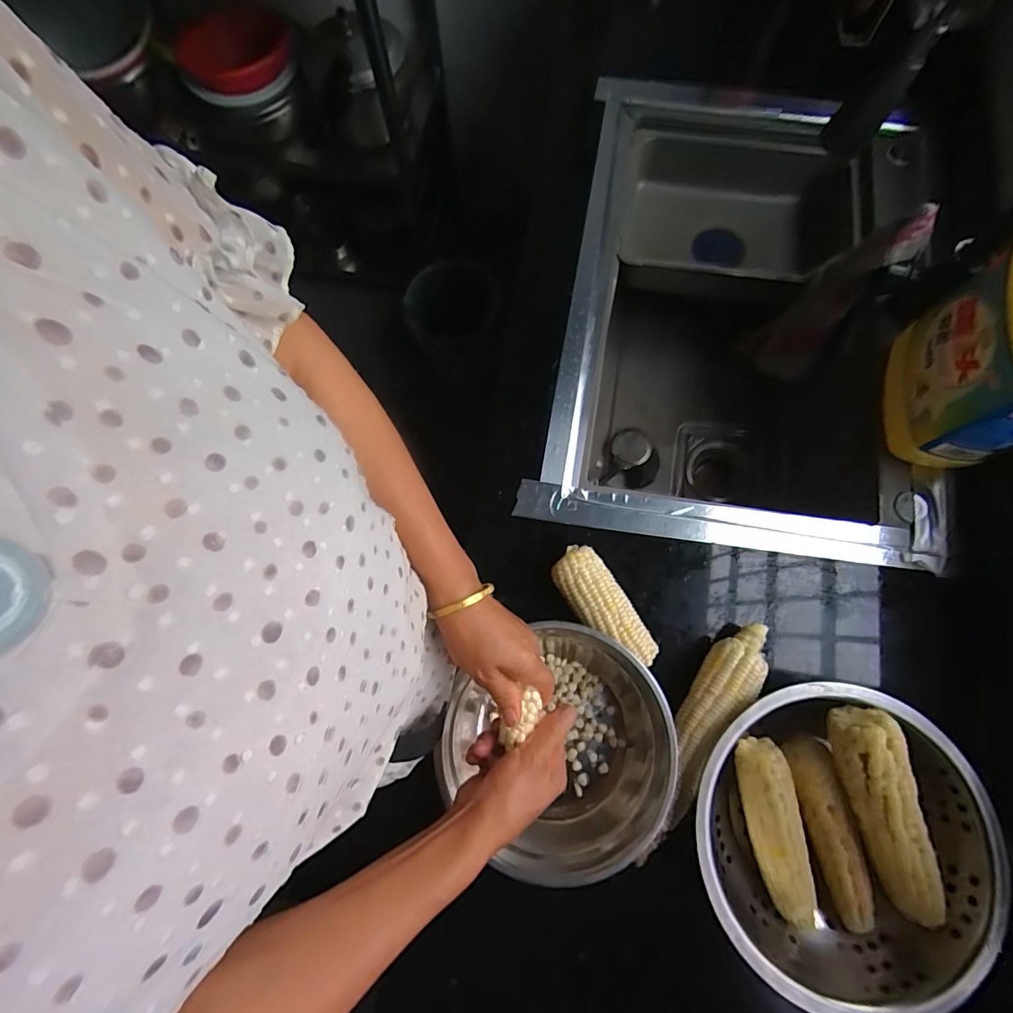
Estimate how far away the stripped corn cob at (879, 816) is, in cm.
43.0
